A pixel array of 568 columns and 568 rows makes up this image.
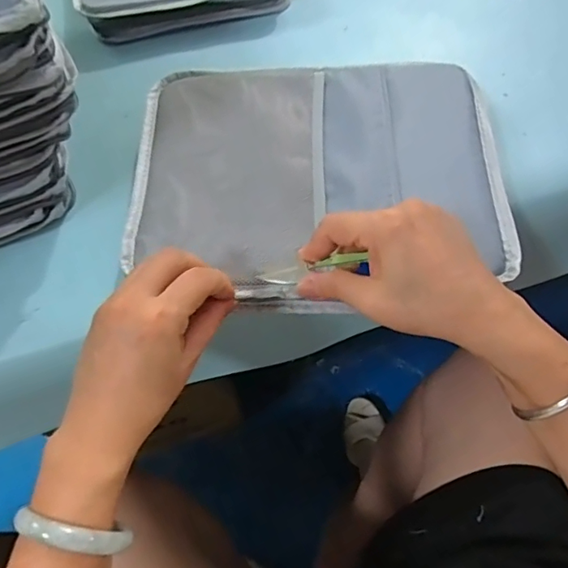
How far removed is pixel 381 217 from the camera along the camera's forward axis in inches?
11.60

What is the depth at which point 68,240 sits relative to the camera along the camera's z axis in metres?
0.420

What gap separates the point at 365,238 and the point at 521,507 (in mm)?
358

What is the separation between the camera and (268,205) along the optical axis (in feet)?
1.269

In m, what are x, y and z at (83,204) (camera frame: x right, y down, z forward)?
(-0.174, -0.069, 0.433)

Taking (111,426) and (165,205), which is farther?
(165,205)

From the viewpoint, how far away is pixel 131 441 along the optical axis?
0.290 meters

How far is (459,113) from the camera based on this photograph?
41.3cm

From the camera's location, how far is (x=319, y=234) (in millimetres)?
326

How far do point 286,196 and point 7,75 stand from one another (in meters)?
0.200

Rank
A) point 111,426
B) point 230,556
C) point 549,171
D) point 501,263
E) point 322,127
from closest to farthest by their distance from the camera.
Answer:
point 111,426 → point 501,263 → point 322,127 → point 230,556 → point 549,171

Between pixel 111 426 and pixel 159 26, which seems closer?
pixel 111 426

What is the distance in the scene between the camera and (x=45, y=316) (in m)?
0.386

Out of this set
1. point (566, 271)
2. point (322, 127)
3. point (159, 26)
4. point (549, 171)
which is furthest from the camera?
point (566, 271)

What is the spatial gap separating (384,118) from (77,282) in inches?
11.25

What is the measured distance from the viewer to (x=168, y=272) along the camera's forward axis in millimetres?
305

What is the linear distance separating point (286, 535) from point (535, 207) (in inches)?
28.62

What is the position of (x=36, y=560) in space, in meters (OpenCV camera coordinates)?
(-0.132, 0.148, 0.266)

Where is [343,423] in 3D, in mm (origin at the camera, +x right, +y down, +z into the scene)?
(121, 284, 1010)

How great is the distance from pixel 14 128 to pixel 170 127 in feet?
0.386

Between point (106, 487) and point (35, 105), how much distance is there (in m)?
0.263

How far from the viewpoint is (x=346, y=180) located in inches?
15.39

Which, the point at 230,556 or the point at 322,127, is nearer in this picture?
the point at 322,127
